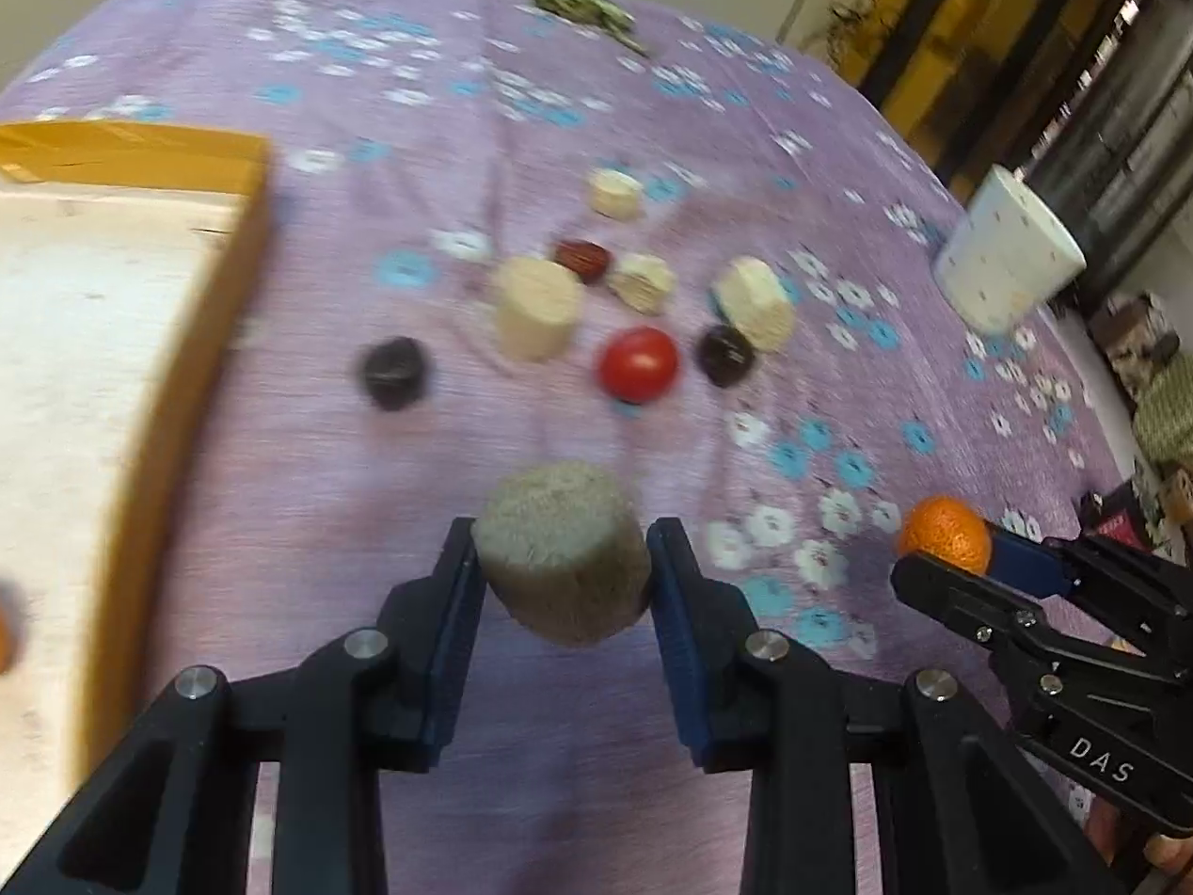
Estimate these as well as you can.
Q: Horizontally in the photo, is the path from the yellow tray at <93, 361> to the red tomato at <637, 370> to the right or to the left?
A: Right.
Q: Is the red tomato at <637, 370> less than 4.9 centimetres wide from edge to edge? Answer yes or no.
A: Yes.
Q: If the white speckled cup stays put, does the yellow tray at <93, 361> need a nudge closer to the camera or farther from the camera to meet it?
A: Farther.
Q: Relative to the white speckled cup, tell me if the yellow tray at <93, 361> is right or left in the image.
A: Left.
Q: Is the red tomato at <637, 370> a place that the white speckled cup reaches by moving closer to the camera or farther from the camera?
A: Closer.
